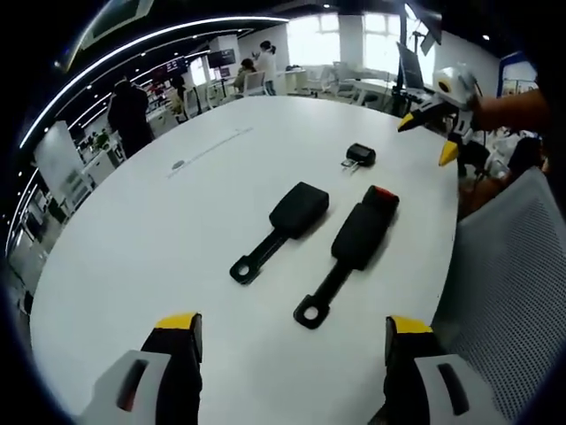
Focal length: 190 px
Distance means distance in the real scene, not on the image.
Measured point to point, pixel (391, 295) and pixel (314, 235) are 117 millimetres apart.
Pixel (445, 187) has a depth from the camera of 272 millimetres.
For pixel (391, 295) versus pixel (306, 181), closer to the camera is pixel (391, 295).
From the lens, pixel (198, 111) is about 1691 millimetres away.
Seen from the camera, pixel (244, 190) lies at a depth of 301 millimetres.
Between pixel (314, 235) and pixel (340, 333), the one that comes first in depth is pixel (340, 333).
